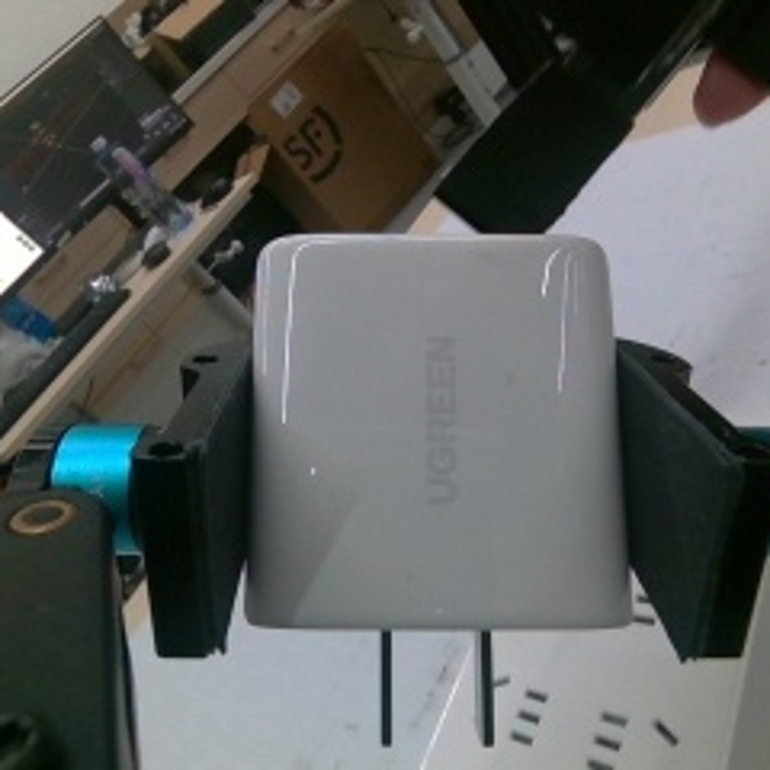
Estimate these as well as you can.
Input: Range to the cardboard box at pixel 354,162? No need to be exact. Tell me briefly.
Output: Roughly 2.6 meters from the viewpoint.
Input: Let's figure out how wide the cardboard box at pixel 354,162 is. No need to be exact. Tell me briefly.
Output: Close to 0.7 meters.
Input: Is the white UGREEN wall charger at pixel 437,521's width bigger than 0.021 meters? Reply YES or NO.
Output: YES
